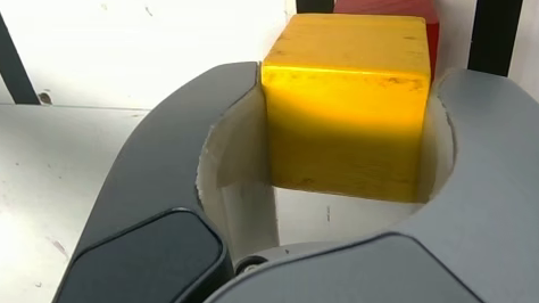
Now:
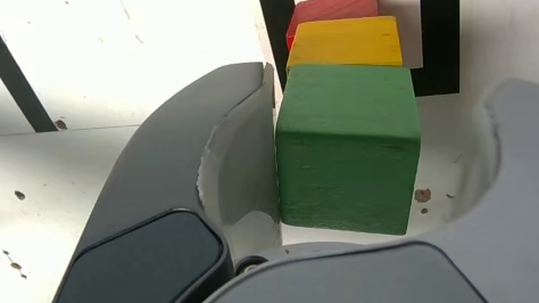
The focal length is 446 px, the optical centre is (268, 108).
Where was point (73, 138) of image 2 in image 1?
[56, 115]
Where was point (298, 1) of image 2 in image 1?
out of view
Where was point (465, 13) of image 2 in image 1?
[524, 27]
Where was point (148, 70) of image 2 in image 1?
[154, 48]
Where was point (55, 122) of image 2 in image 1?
[38, 94]
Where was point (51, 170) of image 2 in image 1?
[27, 148]
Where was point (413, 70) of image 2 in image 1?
hidden
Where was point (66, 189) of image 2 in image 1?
[40, 171]
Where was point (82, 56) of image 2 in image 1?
[81, 23]
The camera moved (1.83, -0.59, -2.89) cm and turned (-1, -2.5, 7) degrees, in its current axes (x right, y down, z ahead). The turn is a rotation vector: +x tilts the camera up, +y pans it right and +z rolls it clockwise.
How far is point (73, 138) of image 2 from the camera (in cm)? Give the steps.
In image 1: (56, 115)
Lens distortion: small
Without the rotation = (56, 115) rotated by (1, 2.5, -7) degrees = (81, 131)
Parallax in x = 81 − 73 = 8 px, too small to triangulate
Depth by eye ≈ 31.8 cm
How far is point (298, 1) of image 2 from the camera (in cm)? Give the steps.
In image 1: out of view, so can't triangulate
Depth by eye ≈ 22.9 cm
